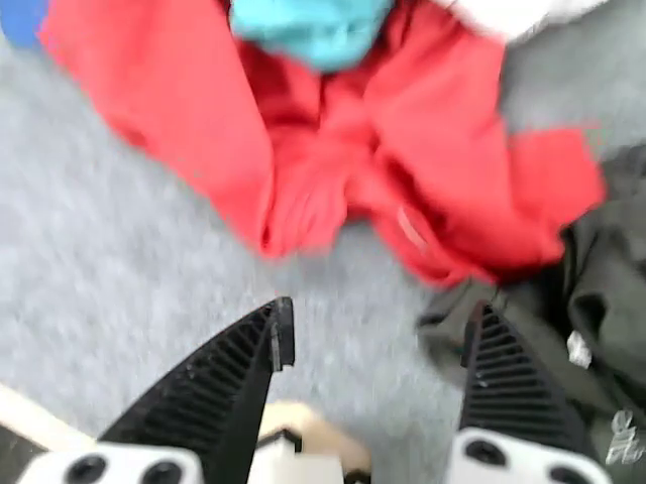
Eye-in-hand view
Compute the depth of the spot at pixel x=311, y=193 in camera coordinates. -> 193 mm
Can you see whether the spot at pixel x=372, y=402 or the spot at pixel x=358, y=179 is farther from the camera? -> The spot at pixel x=372, y=402
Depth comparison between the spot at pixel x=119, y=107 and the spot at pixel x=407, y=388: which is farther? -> The spot at pixel x=407, y=388
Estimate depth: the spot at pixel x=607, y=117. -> 226 mm
